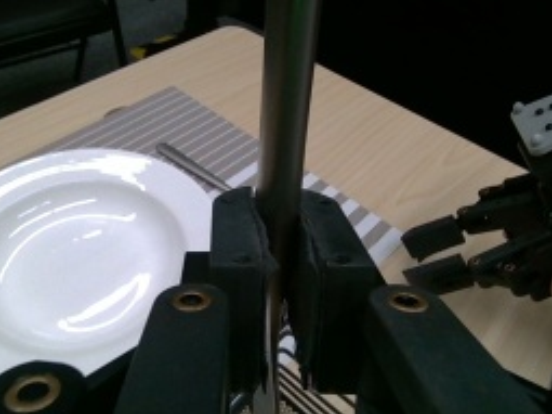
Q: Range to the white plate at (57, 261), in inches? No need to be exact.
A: 13 in.
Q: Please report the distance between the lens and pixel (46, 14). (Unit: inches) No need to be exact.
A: 40 in.
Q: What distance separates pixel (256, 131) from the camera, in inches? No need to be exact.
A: 19 in.
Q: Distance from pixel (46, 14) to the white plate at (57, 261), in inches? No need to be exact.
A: 36 in.
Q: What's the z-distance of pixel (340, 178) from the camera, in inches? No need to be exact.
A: 18 in.
